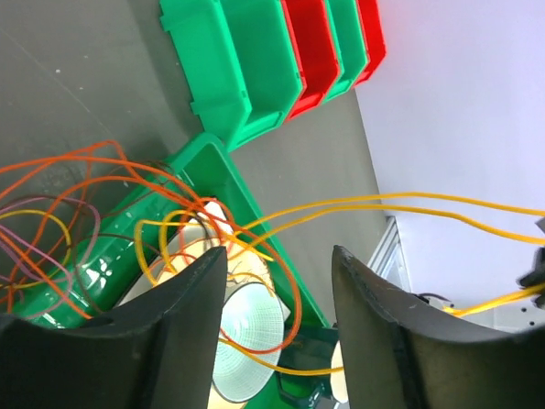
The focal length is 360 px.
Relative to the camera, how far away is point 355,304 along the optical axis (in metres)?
0.097

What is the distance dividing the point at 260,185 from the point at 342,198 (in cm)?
25.8

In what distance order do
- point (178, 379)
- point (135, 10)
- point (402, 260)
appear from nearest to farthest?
point (178, 379), point (135, 10), point (402, 260)

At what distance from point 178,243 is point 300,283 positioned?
183mm

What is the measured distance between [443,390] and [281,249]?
38.7 centimetres

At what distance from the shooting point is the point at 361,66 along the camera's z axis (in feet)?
2.059

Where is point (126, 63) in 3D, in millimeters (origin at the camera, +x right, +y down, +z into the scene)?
(-140, -135, 344)

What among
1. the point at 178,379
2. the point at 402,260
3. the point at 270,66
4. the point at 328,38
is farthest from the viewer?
the point at 402,260

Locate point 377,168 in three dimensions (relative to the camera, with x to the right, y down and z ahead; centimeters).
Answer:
(25.4, -8.7, 86.1)

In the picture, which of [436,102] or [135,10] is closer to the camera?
[135,10]

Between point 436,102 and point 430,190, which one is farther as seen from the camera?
point 430,190

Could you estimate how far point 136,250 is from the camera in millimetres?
331

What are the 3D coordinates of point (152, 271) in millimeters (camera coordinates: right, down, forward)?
(-109, 61, 324)

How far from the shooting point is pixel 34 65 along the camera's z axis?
280 millimetres

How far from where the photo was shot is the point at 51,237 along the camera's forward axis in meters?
0.283

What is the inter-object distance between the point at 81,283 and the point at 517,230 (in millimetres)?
848

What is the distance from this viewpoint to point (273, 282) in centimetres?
47.0

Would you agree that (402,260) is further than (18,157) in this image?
Yes

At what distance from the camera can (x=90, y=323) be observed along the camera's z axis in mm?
73

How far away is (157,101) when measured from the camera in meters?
0.369

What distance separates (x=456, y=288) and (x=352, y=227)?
409 millimetres

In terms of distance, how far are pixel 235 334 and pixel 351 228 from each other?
42.0cm

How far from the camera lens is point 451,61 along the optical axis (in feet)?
2.288
